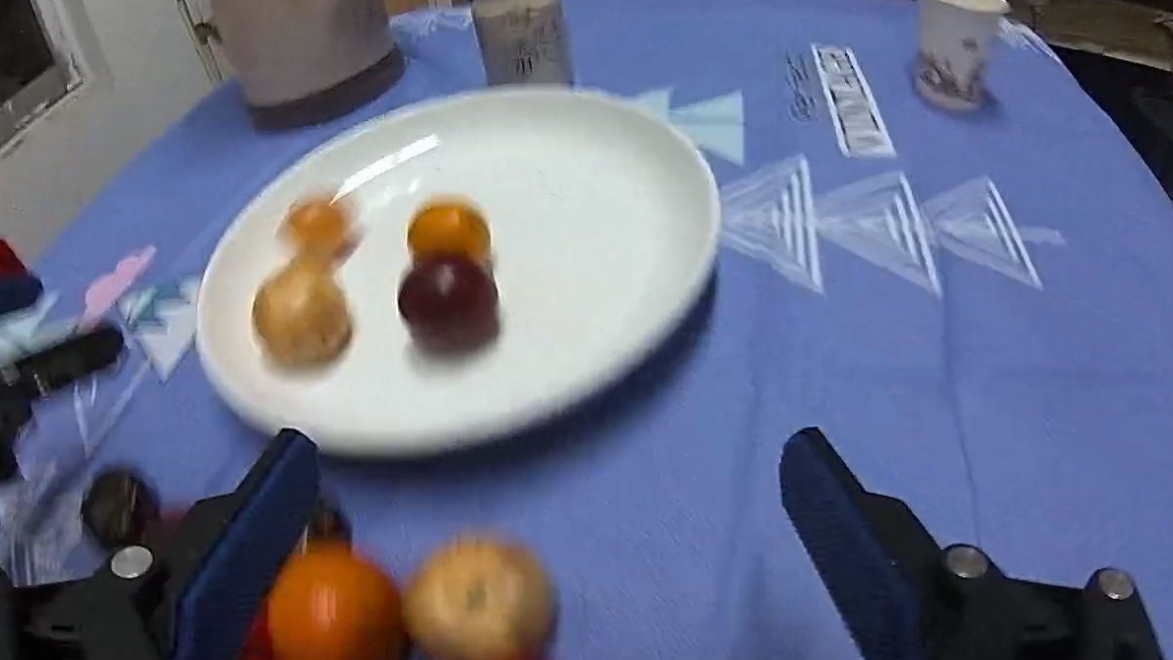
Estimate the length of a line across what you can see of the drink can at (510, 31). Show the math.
True span ≈ 6.2 cm
Edges: (477, 37), (564, 22)
Span in the image = √((564 − 477)² + (37 − 22)²) = 88 px
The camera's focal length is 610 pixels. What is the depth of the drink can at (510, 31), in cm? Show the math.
Depth = focal length × true span / span in the image = 610 × 6.2 / 88 = 43.0 cm
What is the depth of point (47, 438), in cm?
25.2
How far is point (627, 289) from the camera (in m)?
0.264
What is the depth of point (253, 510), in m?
0.083
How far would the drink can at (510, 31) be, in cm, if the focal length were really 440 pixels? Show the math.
Depth = focal length × true span / span in the image = 440 × 6.2 / 88 = 31.0 cm
